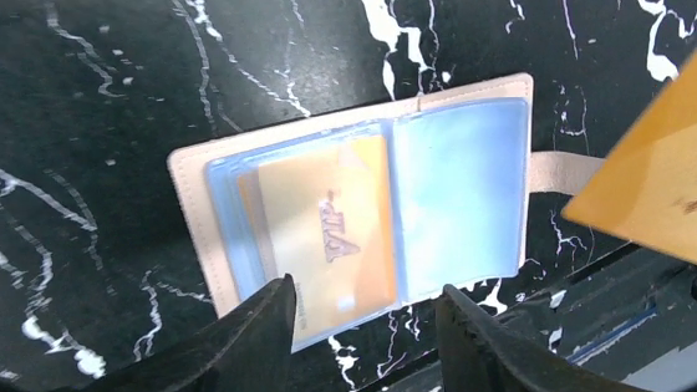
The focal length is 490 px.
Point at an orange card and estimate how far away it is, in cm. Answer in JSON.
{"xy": [690, 164], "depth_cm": 11.5}
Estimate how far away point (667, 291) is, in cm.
34.8
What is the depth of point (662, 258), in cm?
32.8
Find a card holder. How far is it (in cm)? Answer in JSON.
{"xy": [459, 183], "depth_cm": 22.2}
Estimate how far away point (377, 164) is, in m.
0.202
